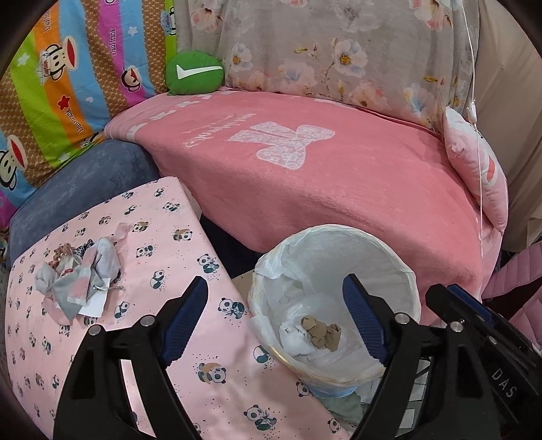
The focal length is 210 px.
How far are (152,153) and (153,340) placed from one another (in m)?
0.697

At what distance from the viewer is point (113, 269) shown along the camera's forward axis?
0.795 ft

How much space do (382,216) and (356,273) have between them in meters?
0.122

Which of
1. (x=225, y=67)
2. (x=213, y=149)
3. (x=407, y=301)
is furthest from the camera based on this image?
(x=225, y=67)

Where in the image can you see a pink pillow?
(485,173)

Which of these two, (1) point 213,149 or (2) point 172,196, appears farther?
(1) point 213,149

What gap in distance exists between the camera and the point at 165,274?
0.275m

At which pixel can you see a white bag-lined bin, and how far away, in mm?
(339, 234), 340 mm

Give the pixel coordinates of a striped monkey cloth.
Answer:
(68, 68)

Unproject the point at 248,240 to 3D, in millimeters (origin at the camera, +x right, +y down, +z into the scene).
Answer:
(-70, 48, 524)

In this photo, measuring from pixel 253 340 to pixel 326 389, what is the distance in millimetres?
110

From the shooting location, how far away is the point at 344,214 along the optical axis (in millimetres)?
356

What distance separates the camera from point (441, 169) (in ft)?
1.498

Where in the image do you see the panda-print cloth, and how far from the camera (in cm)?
(203, 355), 20.0 cm

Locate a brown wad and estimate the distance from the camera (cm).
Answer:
(322, 333), 40.7 cm

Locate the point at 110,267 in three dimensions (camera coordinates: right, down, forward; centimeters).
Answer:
(-25.1, 6.9, 23.8)

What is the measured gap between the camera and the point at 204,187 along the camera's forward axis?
0.519m

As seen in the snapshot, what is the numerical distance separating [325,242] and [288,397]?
0.252 metres

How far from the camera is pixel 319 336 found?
40.3 centimetres

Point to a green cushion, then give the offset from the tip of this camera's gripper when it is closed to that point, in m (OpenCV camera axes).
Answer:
(195, 71), offset (-0.448, -0.869, 0.742)

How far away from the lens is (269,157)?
427 millimetres

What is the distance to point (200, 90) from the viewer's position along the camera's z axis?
3.075 ft

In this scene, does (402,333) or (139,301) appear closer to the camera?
(402,333)
